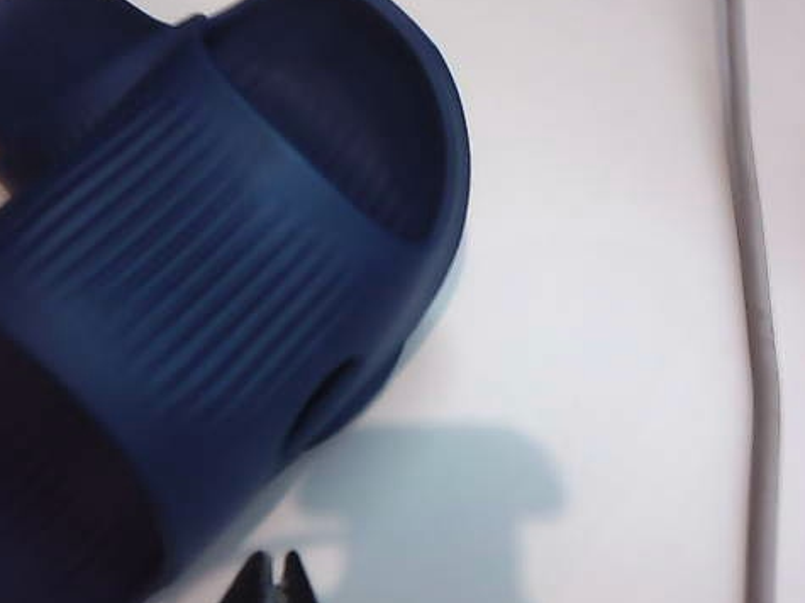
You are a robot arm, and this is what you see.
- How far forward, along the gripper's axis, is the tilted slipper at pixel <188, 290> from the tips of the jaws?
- 99 millimetres
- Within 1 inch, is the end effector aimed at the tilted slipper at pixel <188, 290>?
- no
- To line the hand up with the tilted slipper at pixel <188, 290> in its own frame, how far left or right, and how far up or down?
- left 33 millimetres and down 24 millimetres
